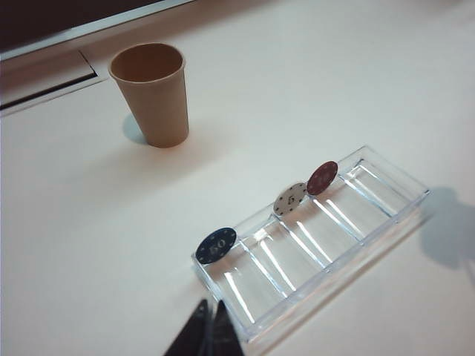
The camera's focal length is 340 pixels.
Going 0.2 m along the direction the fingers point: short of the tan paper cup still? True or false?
True

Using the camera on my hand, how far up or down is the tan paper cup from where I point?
0.005 m up

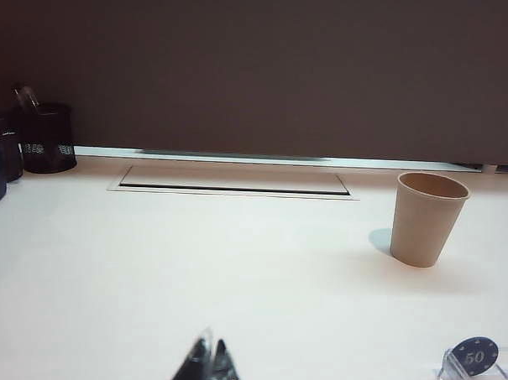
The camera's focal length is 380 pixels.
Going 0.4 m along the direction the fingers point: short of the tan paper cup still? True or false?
False

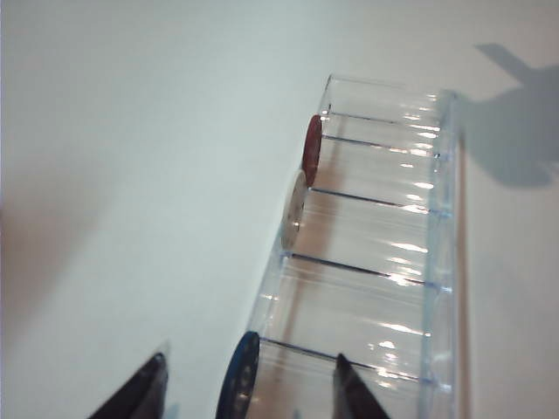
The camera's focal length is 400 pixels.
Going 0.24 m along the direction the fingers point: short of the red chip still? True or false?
False

